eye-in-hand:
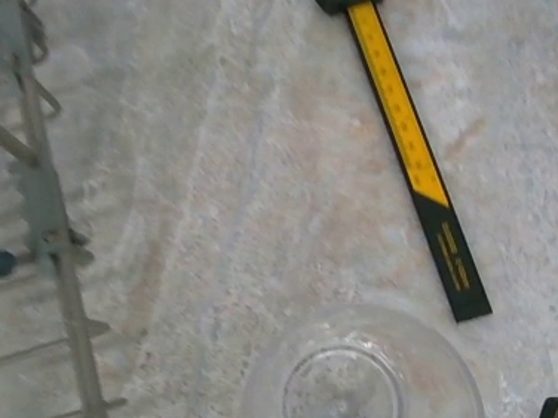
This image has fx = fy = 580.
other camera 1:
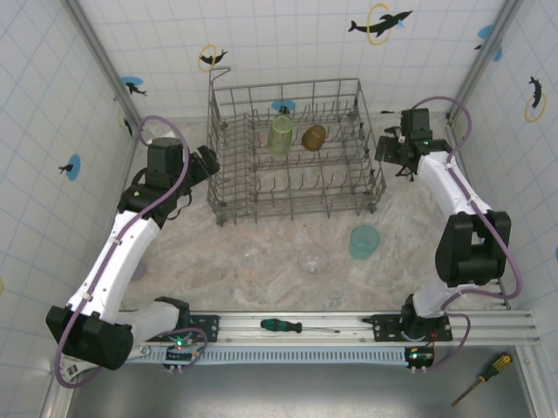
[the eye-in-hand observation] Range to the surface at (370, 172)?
27.9 centimeters

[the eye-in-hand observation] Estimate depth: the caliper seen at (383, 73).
28.5 centimeters

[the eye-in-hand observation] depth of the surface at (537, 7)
30.1 centimeters

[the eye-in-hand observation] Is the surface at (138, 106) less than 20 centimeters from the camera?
no

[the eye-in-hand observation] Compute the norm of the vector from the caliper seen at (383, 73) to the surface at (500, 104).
5.8 centimeters

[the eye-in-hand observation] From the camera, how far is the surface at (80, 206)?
27.8 centimeters

